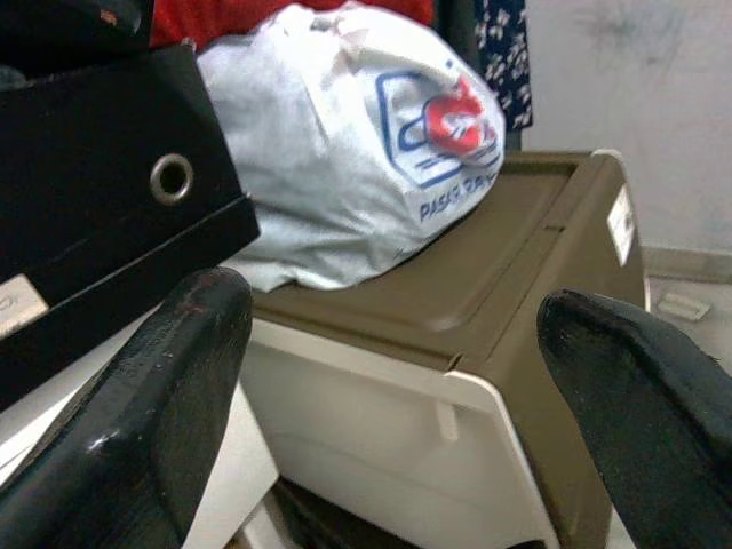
Operator: How far back from the lens is the surface at (413,359)? Roughly is fine.
Robot: Its depth is about 11 inches.
Operator: quick q: the surface at (305,394) under 10 inches from the cam? Yes or no?
Robot: no
Operator: How far off is the surface at (174,187) from whoever took this picture? Roughly is fine.
Robot: The depth is 10 inches.
Operator: Is the camera more than 20 inches away from the surface at (133,152)? Yes or no?
Robot: no
Operator: Could you estimate how far the surface at (102,329) is from the camera? Roughly is fine.
Robot: Its depth is about 9 inches.
Operator: Checking: how far is the surface at (468,477) from my camera right now? Roughly is fine.
Robot: Roughly 12 inches from the viewpoint.
Operator: What is the depth value of the surface at (34,364)? Roughly is fine.
Robot: The surface at (34,364) sits about 8 inches away.
